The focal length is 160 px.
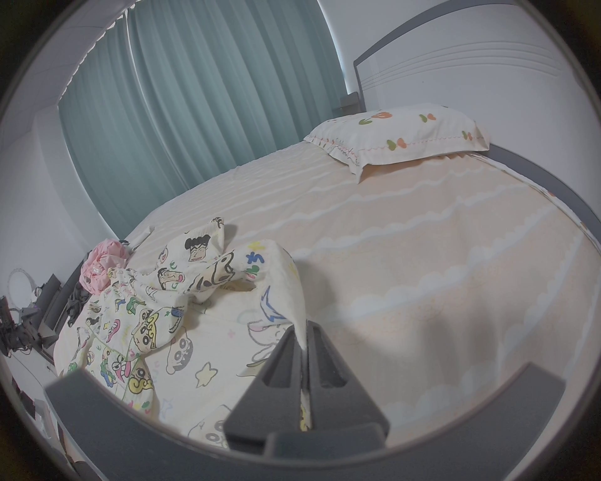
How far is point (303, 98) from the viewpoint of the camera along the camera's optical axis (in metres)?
1.061

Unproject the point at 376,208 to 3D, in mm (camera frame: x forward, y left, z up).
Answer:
(198, -99, 43)

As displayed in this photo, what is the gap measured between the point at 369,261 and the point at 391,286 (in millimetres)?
31

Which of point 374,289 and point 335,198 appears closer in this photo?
point 374,289

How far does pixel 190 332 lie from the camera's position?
0.380ft

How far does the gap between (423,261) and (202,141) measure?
1.651 metres

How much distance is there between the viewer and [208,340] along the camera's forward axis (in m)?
0.107

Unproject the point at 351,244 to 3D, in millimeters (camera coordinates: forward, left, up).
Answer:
(163, -53, -4)

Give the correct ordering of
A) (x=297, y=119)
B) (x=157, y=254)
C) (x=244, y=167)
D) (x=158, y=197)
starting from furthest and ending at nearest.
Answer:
(x=158, y=197), (x=297, y=119), (x=244, y=167), (x=157, y=254)

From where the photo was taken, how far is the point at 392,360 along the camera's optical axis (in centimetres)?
7.7

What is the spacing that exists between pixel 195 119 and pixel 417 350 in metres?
1.721

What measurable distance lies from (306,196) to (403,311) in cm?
23.6

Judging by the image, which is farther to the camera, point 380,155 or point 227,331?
point 380,155

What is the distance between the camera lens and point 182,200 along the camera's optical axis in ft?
2.761

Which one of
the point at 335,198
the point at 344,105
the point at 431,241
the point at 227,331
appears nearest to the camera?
the point at 227,331

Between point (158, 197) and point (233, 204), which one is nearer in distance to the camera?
point (233, 204)

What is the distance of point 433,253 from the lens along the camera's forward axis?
122 mm

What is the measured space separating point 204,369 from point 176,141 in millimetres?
1748

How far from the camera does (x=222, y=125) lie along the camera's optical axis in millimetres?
1085

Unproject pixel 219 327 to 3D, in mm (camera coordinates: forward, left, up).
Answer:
(115, 66, -71)

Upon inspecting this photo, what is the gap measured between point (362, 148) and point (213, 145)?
1.417 m

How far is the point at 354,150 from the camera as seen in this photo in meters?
0.275

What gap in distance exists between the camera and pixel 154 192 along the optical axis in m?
1.336
